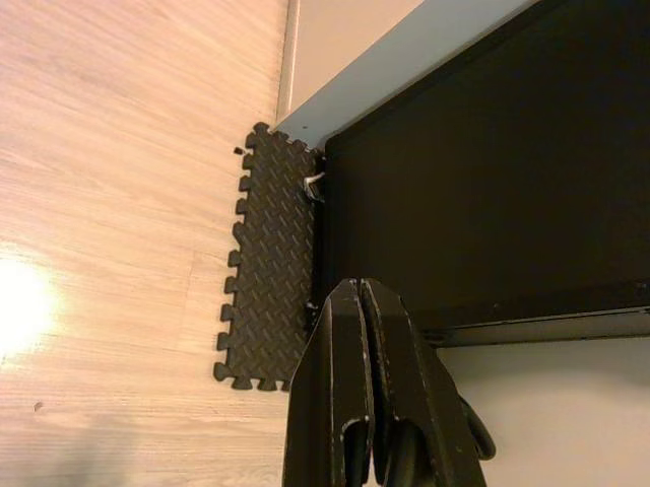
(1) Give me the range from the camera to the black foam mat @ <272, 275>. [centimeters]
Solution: About 85.5 cm.
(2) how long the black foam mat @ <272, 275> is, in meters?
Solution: About 0.564 m.
